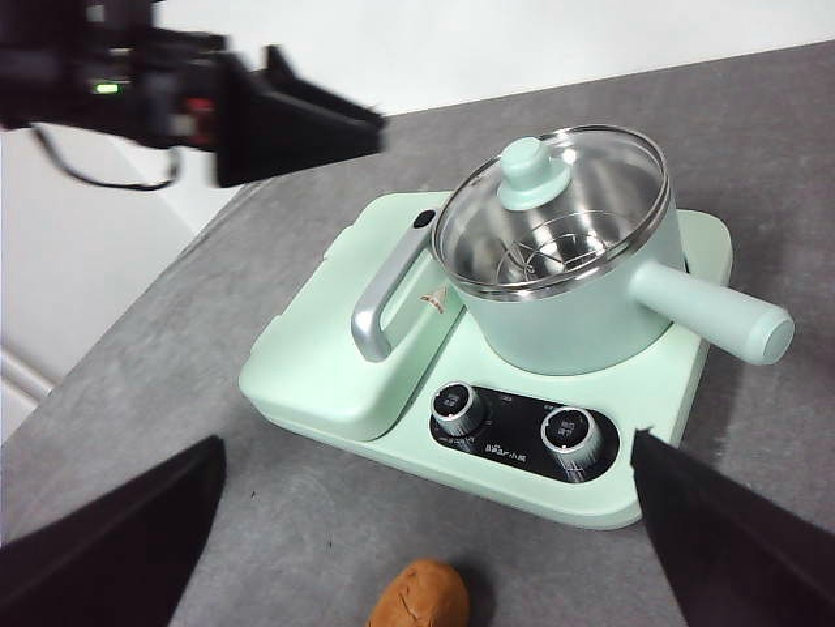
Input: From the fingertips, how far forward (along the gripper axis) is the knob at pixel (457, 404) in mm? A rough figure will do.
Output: Roughly 242 mm.
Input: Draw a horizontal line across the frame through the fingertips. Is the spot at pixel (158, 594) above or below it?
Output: Below.
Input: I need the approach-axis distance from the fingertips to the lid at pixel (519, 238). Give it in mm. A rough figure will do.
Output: Roughly 291 mm.
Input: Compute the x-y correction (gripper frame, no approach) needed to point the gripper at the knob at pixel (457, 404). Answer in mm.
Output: Right 19 mm, down 129 mm.
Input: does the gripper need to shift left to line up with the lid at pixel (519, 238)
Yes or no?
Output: No.
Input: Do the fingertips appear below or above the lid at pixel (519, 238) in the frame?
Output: Below.
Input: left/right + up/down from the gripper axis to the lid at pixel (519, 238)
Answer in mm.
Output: Right 63 mm, down 27 mm.
